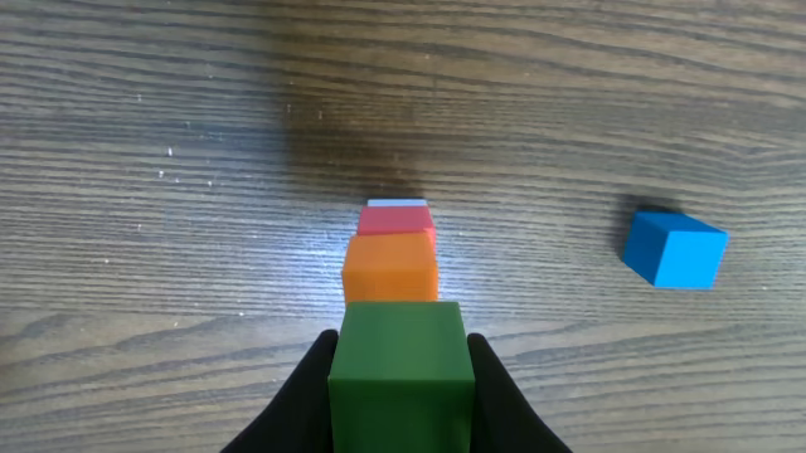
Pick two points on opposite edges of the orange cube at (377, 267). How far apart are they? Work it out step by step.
True span ≈ 2.6 cm
Edge pixels: (342, 268), (436, 266)
Span in pixels = √((436 - 342)² + (268 - 266)²) = 94 px
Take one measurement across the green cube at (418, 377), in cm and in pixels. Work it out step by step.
True span ≈ 2.6 cm
Edge pixels: (329, 377), (474, 377)
Span in pixels = 474 - 329 = 145 px
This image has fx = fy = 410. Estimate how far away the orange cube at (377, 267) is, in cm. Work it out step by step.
Depth = focal length · true span / span in pixels = 410 · 2.6 / 94 = 11.3 cm
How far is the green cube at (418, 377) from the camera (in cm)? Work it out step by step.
Depth = focal length · true span / span in pixels = 410 · 2.6 / 145 = 7.4 cm
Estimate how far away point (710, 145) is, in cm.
18.2
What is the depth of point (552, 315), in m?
0.207
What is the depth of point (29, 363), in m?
0.204
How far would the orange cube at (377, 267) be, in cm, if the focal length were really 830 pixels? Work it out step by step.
Depth = focal length · true span / span in pixels = 830 · 2.6 / 94 = 23.0 cm
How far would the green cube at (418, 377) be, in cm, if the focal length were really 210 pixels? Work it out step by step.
Depth = focal length · true span / span in pixels = 210 · 2.6 / 145 = 3.8 cm
